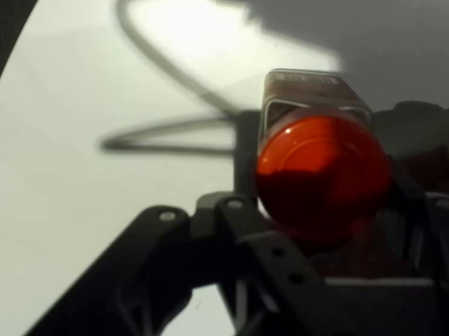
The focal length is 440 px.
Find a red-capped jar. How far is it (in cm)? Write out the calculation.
Position in the image: (321, 164)
Edge pixels: (259, 155), (388, 165)
Apparent size = sqrt((388 - 259)**2 + (165 - 155)**2) = 129 px
Physical size ~ 4.2 cm
Distance = focal length * physical size / apparent size = 440 * 4.2 / 129 = 14.3 cm
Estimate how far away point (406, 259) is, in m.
0.138
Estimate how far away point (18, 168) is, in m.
0.276
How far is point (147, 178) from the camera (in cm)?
27.0
